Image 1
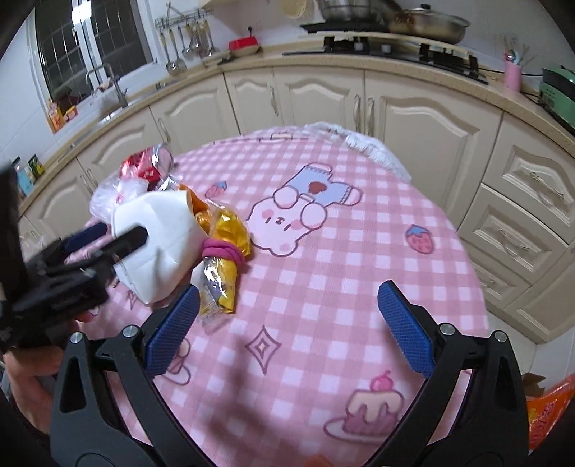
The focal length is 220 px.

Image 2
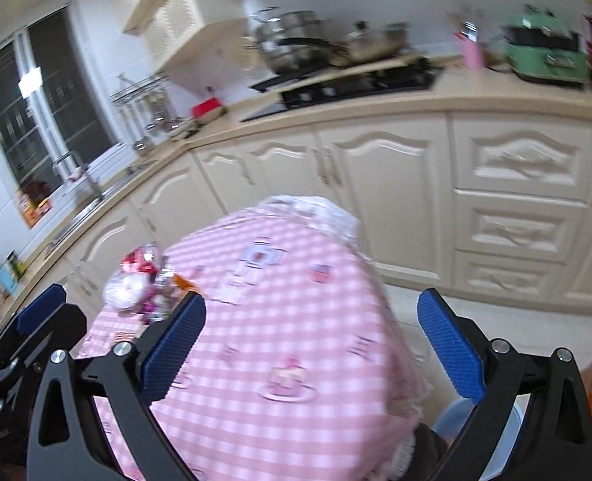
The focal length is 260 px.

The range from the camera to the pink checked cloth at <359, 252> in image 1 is 175 mm.
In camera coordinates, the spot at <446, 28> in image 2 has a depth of 653 mm.
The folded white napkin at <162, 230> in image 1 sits 164 mm from the camera.
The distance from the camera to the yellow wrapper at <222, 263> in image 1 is 165 mm.
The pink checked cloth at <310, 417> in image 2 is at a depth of 199 mm.
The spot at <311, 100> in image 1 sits 727 mm from the camera.
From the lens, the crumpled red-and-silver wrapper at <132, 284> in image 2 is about 422 mm away.
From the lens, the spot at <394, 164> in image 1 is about 341 mm away.
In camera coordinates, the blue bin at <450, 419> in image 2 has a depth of 536 mm.
